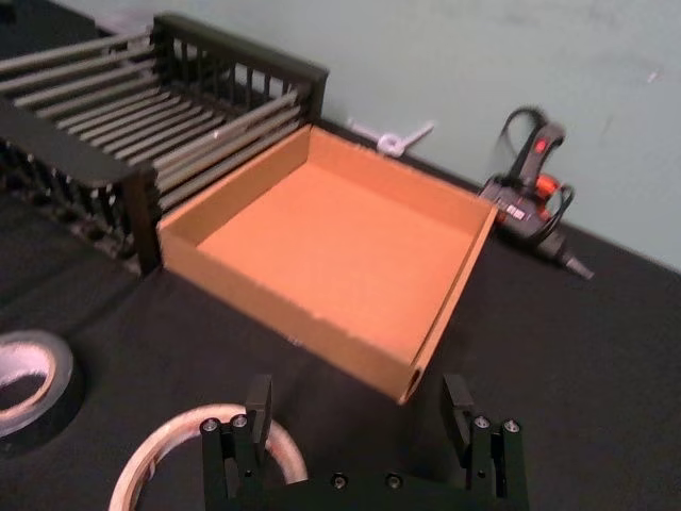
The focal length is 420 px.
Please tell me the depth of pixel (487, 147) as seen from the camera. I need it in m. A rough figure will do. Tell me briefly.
Pixel (487, 147) appears at a camera distance of 0.44 m.
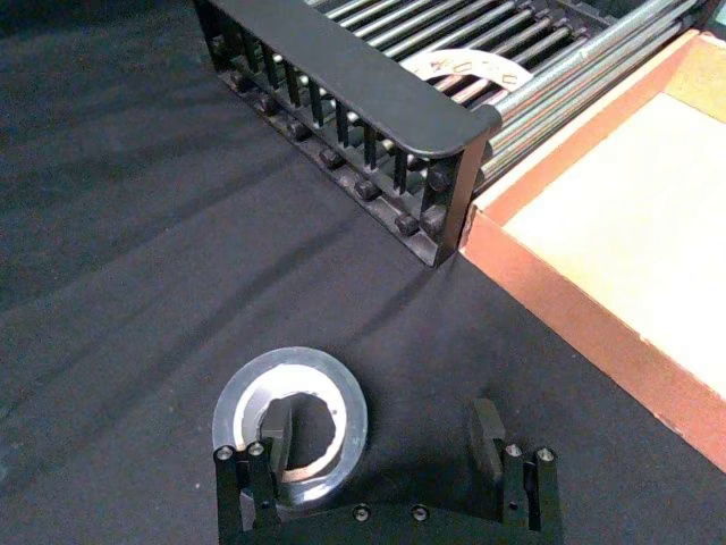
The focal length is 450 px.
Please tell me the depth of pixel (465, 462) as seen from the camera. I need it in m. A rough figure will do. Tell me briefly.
Pixel (465, 462) appears at a camera distance of 0.18 m.
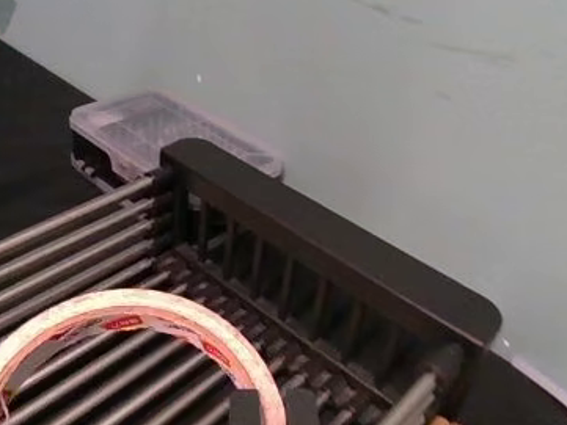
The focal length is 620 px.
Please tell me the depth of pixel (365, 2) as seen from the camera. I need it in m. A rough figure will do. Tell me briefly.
Pixel (365, 2) appears at a camera distance of 0.37 m.
